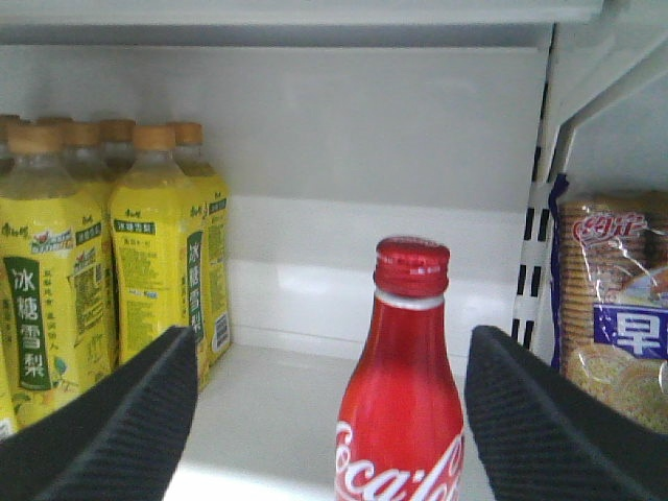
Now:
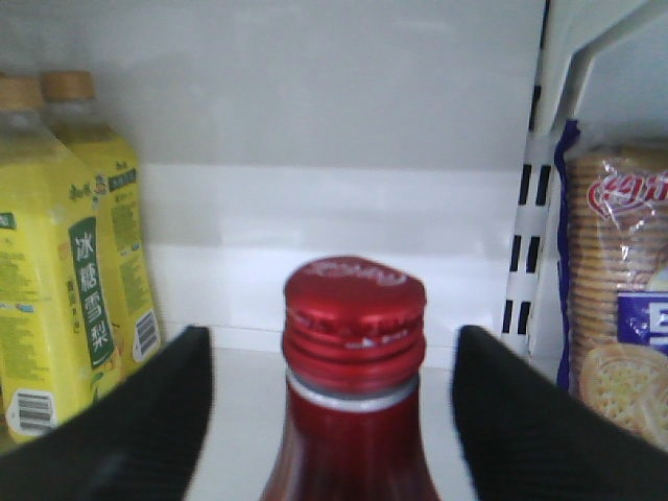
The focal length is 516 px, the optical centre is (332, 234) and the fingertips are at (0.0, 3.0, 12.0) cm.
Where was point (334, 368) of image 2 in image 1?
[402, 284]
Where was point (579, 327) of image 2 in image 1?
[567, 333]
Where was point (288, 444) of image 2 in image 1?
[373, 329]
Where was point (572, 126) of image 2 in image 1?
[562, 178]
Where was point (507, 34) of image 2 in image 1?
[515, 107]
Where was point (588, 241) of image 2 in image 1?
[573, 266]
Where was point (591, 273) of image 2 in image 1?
[575, 291]
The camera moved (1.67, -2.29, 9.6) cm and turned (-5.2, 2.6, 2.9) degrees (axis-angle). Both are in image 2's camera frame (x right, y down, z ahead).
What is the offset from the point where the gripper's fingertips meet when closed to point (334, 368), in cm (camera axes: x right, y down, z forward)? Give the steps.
In image 1: (402, 284)
Lens distortion: small
Without the rotation = (402, 284) rotated by (5.2, -2.6, -2.9) degrees = (379, 234)
Shift in y = 234 - 368 = -134 px
Pixels from centre = 234 - 234 = 0 px
Depth = (focal length · move down - pixels from centre · move ahead) / shift = (516 · (-2.29) - 0 · 9.6) / (-134) = (-1181.64 - 0) / (-134) = -1181.64 / (-134) = 8.8 cm
Right of the camera = (x - centre x) · depth / focal length = (334 - 332) · 8.8 / 516 = 0.0 cm
Down from the camera = (y - centre y) · depth / focal length = (368 - 234) · 8.8 / 516 = 2.3 cm
From the fingertips = (right, down, depth) - fingertips = (0.0, 2.3, 8.8) - (0.0, 3.0, 12.0) = (0.0, -0.7, -3.2) cm
Between the fingers? no
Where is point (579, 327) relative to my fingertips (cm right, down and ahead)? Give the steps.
In image 1: (567, 333)
Lens distortion: small
Without the rotation = (567, 333) rotated by (5.2, -2.6, -2.9) degrees = (540, 273)
Shift in y = 273 - 327 = -54 px
Pixels from centre = 273 - 234 = 39 px
Depth = (focal length · move down - pixels from centre · move ahead) / shift = (516 · (-2.29) - 39 · 9.6) / (-54) = (-1181.64 - 374.4) / (-54) = -1556.04 / (-54) = 28.8 cm
Right of the camera ≈ 13.6 cm
Down from the camera ≈ 5.1 cm
From the fingertips = (right, down, depth) - fingertips = (13.6, 5.1, 28.8) - (0.0, 3.0, 12.0) = (13.6, 2.1, 16.8) cm
Between the fingers? no
